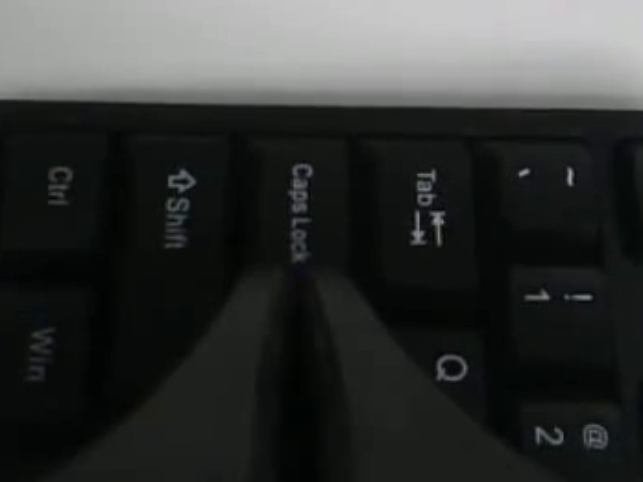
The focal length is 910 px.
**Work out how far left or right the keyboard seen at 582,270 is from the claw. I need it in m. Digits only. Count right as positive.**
0.043

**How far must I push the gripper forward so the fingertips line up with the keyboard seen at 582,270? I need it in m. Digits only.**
0.018

